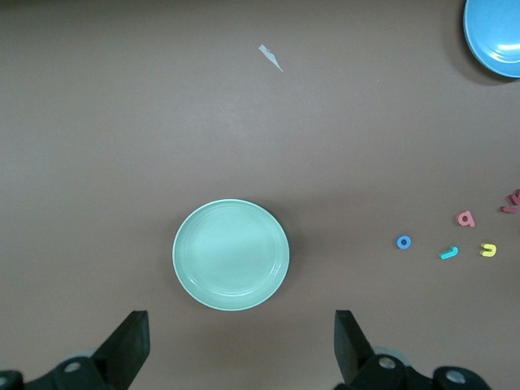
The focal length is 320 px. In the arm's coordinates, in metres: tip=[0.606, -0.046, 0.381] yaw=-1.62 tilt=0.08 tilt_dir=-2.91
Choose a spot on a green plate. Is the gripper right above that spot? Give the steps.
Green plate: pixel (230, 255)
Going straight down, the gripper lands at: (251, 197)
Error right in the image ≈ -0.040 m
Error up in the image ≈ -0.102 m
Image right, in the arm's axes = (cos(yaw), sin(yaw)) = (cos(-1.62), sin(-1.62)) = (-0.049, -0.999)
Image up, in the arm's axes = (-sin(yaw), cos(yaw)) = (0.999, -0.049)
Move = error right × image right + error up × image up = -0.040 × (-0.049, -0.999) + (-0.102) × (0.999, -0.049) = (-0.100, 0.045) m
Target = tip + move = (0.606, -0.046) + (-0.100, 0.045) = (0.506, -0.001) m
Length of the move = √((-0.100)² + 0.045²) = 0.110 m
Lined up (within 0.02 m)? 0.110 ≥ 0.02, so no
